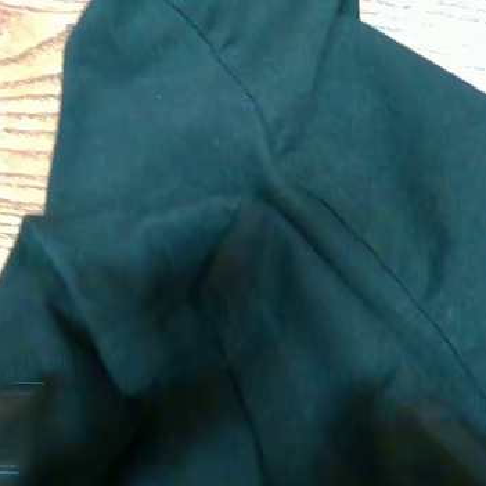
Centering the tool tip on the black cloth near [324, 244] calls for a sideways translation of 3.6 centimeters to the right.
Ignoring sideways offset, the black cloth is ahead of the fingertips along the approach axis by 6.8 centimeters.
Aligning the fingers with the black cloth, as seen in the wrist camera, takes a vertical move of 0.6 centimeters up.
